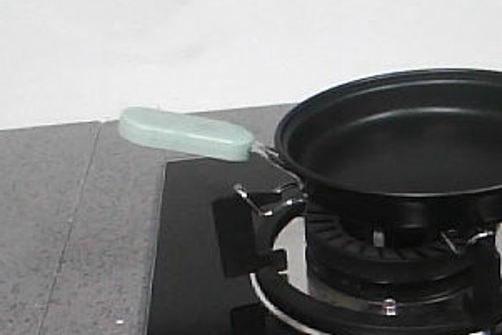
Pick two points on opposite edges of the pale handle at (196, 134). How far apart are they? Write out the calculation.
Actual size: about 6.4 cm
Opposite edges: (119, 121), (252, 145)
Size in pixels = sqrt((252 - 119)^2 + (145 - 121)^2) = 135 px
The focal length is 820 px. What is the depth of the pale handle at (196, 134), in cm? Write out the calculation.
Distance = focal length * actual size / size in pixels = 820 * 6.4 / 135 = 38.9 cm
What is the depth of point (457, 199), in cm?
36.6
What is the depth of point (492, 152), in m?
0.46
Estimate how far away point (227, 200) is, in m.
0.43
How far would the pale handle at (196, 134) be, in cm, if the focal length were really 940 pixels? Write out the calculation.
Distance = focal length * actual size / size in pixels = 940 * 6.4 / 135 = 44.6 cm
